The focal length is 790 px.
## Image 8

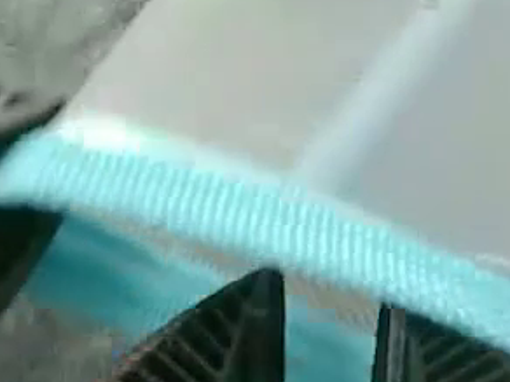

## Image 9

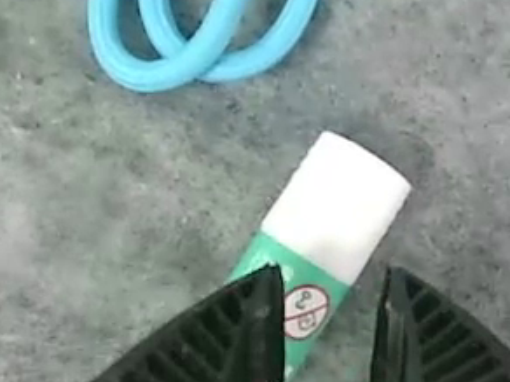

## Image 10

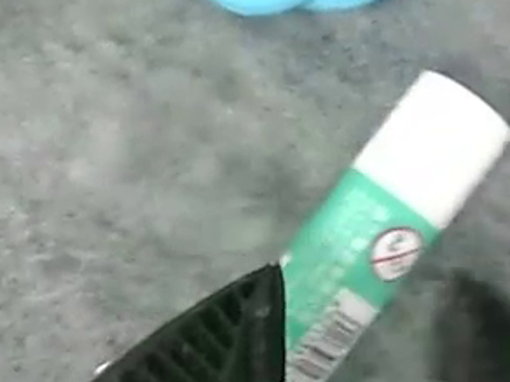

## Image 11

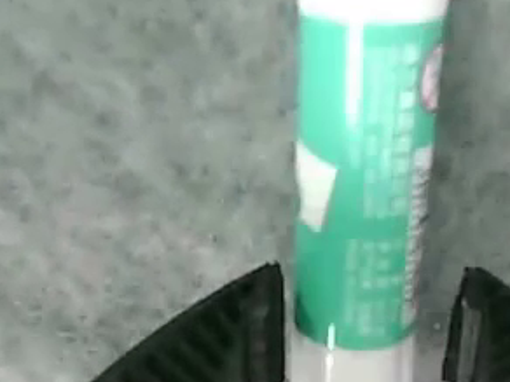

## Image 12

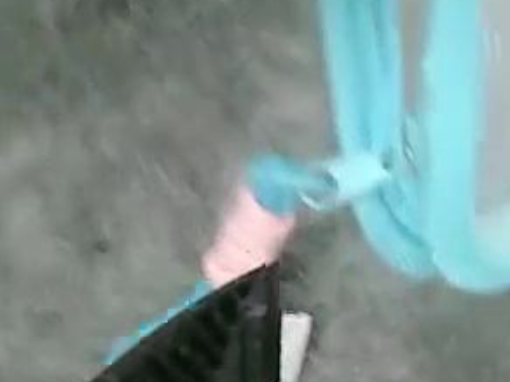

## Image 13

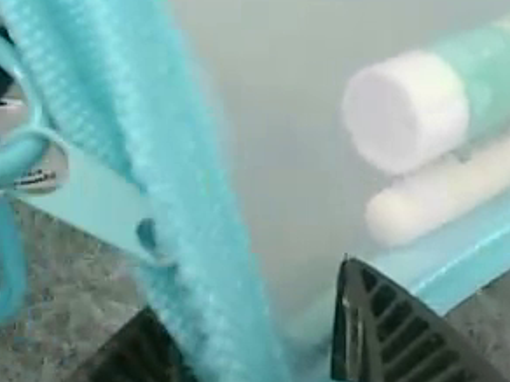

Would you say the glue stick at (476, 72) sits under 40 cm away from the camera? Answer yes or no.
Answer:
yes
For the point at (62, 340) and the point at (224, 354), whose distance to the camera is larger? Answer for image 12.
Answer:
the point at (62, 340)
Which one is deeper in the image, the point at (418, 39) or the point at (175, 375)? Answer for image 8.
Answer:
the point at (418, 39)
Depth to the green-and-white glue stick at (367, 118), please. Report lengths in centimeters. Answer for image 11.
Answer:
~10.0 cm
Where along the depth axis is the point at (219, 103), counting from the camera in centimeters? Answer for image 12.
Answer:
~22.5 cm
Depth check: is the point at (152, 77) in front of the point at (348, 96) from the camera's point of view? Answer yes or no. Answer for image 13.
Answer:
yes
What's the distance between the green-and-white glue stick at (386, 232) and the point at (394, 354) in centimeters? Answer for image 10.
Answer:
~3.2 cm
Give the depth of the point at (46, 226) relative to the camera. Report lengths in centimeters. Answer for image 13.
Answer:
~19.9 cm
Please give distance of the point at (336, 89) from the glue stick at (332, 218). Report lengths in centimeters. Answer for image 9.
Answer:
~3.2 cm
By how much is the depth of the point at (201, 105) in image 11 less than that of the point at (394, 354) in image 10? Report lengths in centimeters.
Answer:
2.6 cm
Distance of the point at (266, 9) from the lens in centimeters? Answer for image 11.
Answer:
~11.7 cm
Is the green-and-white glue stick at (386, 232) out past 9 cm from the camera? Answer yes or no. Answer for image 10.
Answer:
yes
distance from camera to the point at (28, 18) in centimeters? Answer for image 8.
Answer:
~24.0 cm
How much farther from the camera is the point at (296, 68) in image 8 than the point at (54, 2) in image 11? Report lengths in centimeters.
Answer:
9.9 cm
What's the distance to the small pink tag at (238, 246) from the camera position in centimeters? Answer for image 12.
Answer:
~22.1 cm
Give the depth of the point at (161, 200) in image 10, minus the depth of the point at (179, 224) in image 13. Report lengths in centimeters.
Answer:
4.8 cm
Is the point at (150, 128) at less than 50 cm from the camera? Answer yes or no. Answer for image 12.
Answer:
yes
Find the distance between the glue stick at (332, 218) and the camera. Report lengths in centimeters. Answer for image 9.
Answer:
~13.5 cm
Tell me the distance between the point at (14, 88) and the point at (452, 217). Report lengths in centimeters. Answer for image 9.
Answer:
~8.8 cm
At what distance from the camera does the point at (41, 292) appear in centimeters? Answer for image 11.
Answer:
~13.5 cm
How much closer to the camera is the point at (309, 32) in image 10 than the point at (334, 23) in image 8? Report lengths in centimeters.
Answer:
7.8 cm
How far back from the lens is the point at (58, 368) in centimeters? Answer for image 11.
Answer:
~13.9 cm
